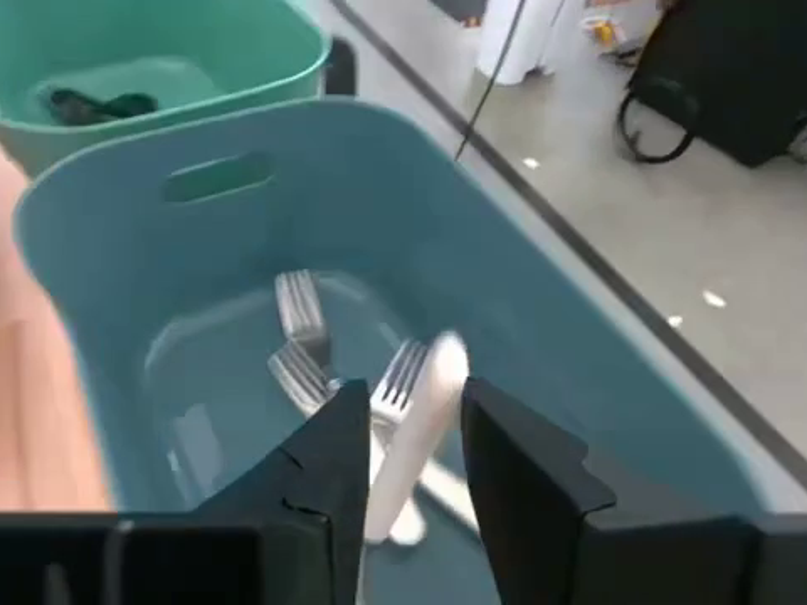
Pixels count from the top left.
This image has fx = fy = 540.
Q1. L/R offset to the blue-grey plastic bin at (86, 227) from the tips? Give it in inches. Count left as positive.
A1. 5.4

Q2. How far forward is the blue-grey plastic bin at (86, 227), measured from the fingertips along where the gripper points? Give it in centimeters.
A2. 14.1

